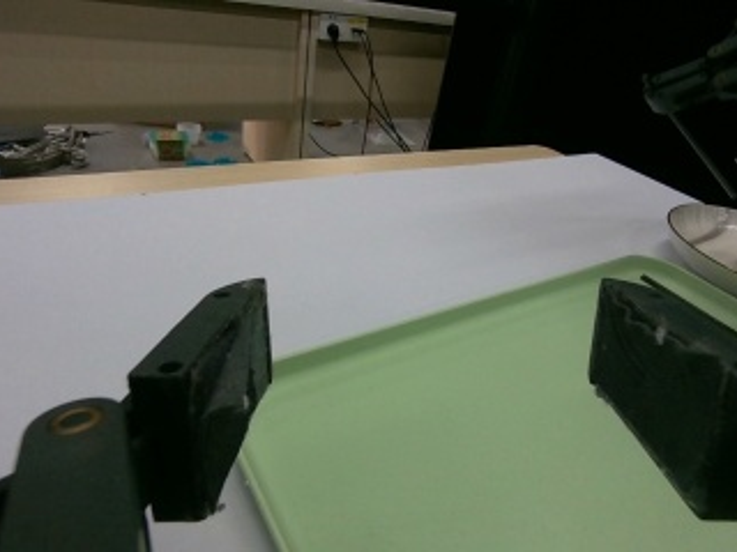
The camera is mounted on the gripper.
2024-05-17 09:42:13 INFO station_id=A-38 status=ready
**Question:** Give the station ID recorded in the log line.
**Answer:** The station ID is A-38.

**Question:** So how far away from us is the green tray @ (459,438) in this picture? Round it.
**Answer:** 24 centimeters

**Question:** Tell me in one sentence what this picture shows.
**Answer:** The picture shows a gripper's two dark fingers over a white table holding a green tray, with part of a dish at the right.

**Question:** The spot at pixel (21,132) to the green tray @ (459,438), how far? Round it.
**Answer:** 221 centimeters

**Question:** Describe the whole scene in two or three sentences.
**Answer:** A light green tray with nothing visible on it lies on a white tabletop, with two dark gripper fingers in the foreground. Part of a pale dish with a dark rim is at the right edge, below a dark mechanical-looking object. In the background, cables hang from a wall outlet beside a beige panel, and assorted items sit on the grey floor.

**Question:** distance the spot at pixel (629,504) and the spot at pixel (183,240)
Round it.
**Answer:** 31 centimeters

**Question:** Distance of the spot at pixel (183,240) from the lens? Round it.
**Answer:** 36 centimeters

